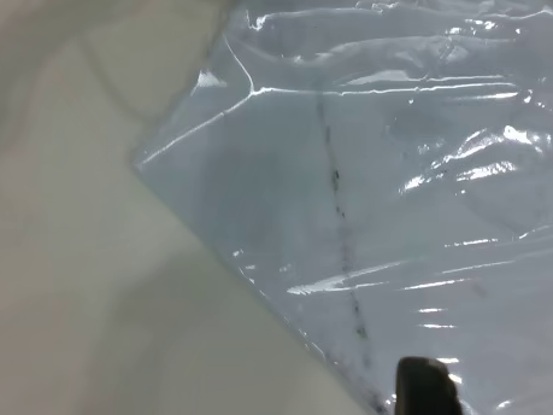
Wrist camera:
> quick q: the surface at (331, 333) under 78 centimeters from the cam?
Yes
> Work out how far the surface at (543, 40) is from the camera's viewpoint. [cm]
38 centimeters
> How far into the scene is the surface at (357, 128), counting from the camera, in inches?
15 inches
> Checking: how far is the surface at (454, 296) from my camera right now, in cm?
35 centimeters
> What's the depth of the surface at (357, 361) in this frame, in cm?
35 centimeters
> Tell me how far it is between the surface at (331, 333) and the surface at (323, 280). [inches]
1 inch
